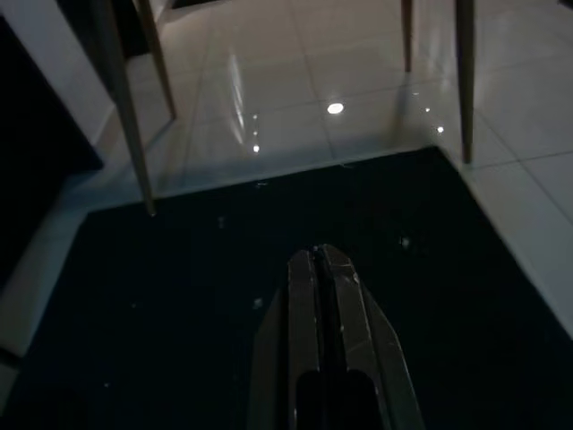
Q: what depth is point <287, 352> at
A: It's 7.3 cm away.
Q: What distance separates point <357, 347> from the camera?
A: Point <357, 347> sits about 7.0 cm away.
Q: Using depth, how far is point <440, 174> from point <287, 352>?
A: It's about 114.2 cm.
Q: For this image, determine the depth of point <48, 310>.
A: The depth is 100.4 cm.
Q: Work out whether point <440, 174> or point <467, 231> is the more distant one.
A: The farther one is point <440, 174>.
